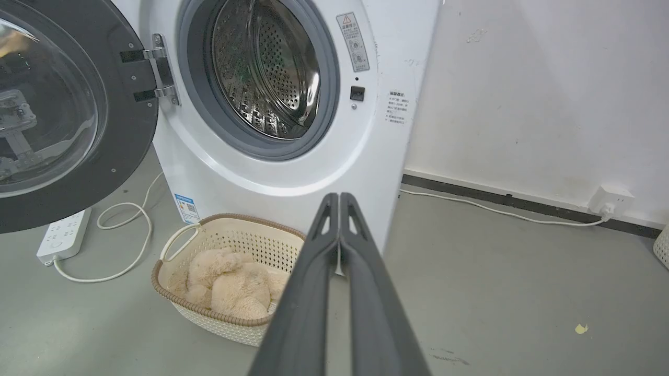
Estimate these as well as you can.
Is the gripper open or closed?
It looks closed.

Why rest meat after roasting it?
Resting lets the juices settle back into the meat, so less runs out when it is cut.

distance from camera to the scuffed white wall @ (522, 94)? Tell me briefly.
Somewhere near 76.3 cm.

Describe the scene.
A white front-loading washing machine stands on a grey floor with its round door swung open. In front of it is a cream basket with a brown rim holding fluffy beige fabric, and a white power strip with a cable lies to the left. A pale wall with a socket and a white cord is on the right, and dark gripper fingers reach in from the bottom.

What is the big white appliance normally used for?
It is normally used for washing clothes and other laundry.

